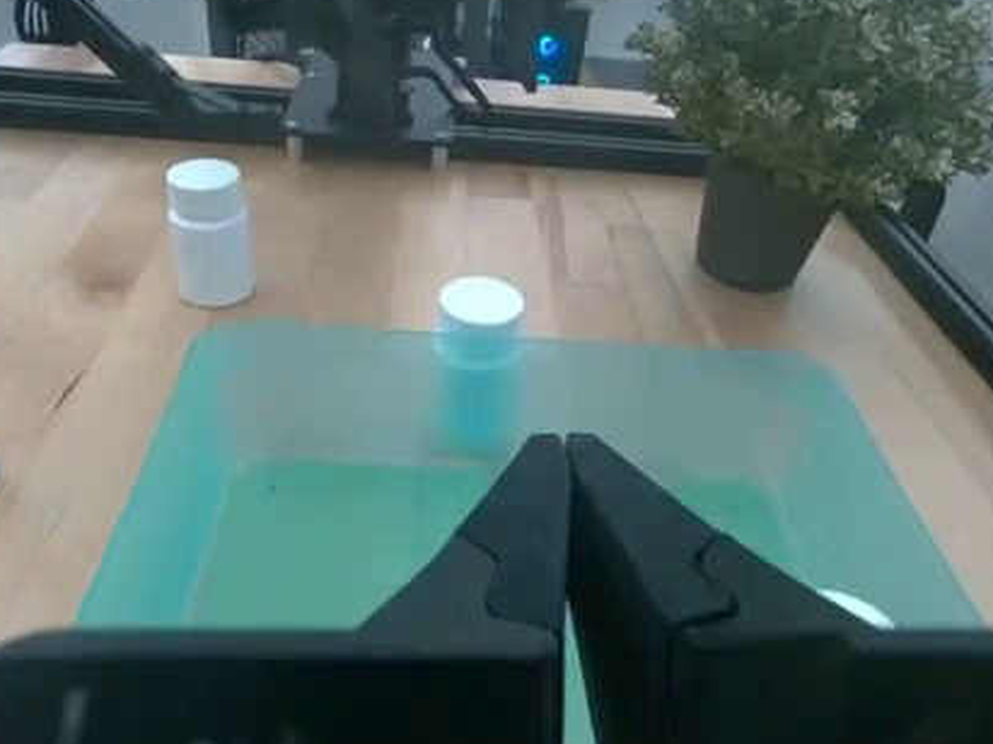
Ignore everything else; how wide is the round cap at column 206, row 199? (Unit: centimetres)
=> That'd be about 3.5 cm.
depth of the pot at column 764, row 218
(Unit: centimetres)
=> It's 45.6 cm away.
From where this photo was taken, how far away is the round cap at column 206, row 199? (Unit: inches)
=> 15.3 in or so.
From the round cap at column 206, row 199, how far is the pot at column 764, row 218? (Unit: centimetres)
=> Estimated: 30.7 cm.
